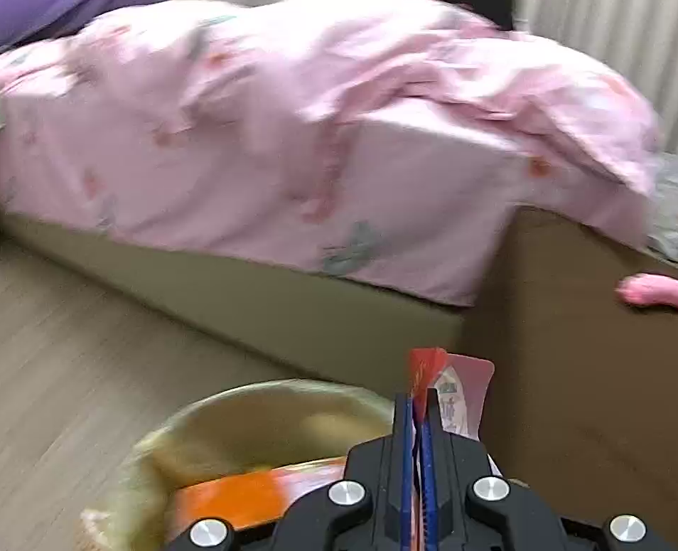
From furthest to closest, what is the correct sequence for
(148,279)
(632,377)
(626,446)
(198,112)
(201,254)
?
(148,279)
(201,254)
(198,112)
(632,377)
(626,446)

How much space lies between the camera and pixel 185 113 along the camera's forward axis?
0.565 meters

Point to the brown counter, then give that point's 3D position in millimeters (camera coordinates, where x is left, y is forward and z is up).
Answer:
(627,375), at (-220, 276, -75)

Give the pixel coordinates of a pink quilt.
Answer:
[300,119]

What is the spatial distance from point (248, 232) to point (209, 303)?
238 mm

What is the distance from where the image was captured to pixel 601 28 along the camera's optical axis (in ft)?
5.246

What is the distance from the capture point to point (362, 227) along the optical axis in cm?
63.2

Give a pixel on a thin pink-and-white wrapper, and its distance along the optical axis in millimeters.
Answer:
(462, 392), 117 millimeters

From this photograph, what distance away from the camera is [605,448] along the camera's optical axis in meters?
0.221

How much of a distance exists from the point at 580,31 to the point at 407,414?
2.291 m

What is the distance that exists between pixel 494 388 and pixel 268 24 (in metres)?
0.520

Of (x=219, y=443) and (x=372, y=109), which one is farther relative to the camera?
(x=372, y=109)

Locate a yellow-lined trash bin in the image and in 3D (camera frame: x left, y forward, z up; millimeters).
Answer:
[243, 417], at (64, 268, -90)

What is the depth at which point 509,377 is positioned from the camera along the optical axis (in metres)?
0.275

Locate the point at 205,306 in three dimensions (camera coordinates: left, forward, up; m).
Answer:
(0.286, 0.904, -0.063)

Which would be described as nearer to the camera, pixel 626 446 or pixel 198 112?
pixel 626 446

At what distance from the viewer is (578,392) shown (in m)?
0.257

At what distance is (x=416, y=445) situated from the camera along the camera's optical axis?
0.101 meters

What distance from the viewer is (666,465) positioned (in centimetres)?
21.0

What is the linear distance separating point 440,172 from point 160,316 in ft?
2.562

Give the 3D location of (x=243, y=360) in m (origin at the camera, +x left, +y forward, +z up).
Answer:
(0.212, 0.929, -0.182)
